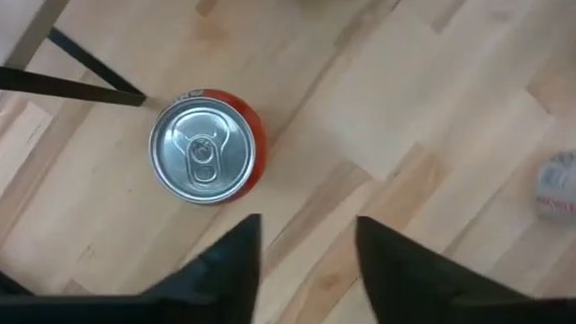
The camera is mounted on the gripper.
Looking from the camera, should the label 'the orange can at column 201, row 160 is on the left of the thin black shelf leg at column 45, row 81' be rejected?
Yes

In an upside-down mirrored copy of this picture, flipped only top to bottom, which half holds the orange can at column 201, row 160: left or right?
Left

